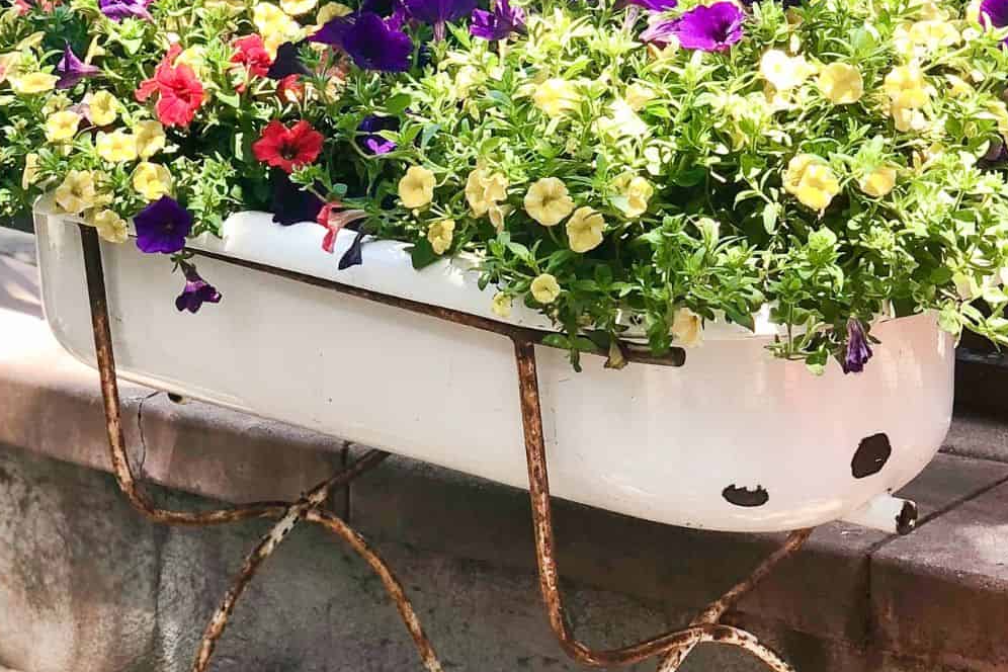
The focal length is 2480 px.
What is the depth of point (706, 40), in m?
1.815
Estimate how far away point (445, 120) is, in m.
1.880
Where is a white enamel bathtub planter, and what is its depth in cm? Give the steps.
Pixel: (466, 381)
Endpoints: (43, 294), (925, 460)
Apparent span = sqrt((925 - 43)**2 + (460 - 294)**2) = 897 px
Physical span ~ 70.4 cm
Depth = focal length * physical span / apparent span = 2480 * 70.4 / 897 = 194.6 cm
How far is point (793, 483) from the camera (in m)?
1.874
